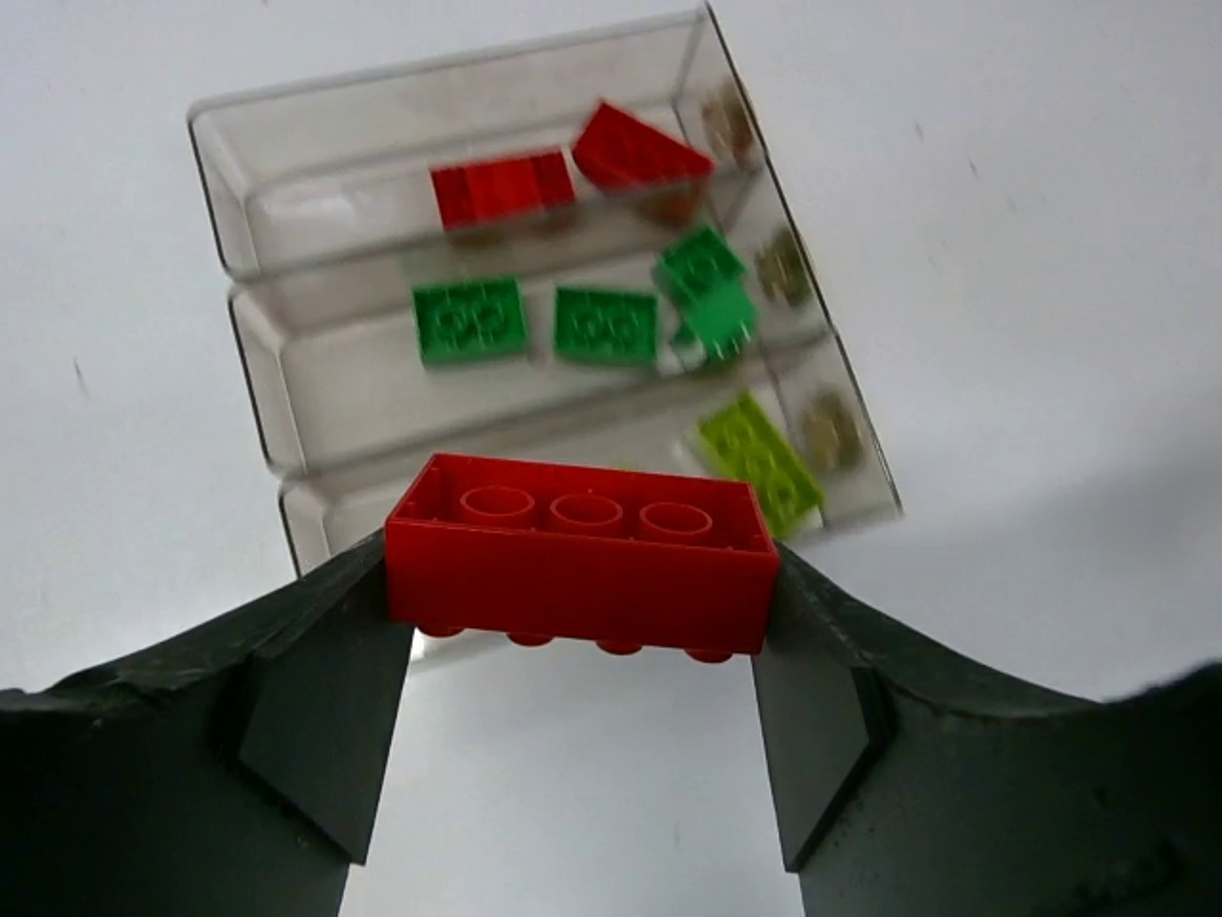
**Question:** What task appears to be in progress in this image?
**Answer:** Sorting toy bricks by colour

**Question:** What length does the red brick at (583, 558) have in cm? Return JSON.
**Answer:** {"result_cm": 6.3}

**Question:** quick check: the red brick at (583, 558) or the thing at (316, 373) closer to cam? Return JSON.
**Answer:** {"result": "red brick"}

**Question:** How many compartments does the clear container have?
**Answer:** Three

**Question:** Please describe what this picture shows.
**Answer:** A dark gripper holds a red toy brick above a clear container with compartments holding red, green and lime-green bricks on a white surface.

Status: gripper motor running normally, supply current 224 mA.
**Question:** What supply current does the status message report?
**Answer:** The reported supply current is 224 mA.

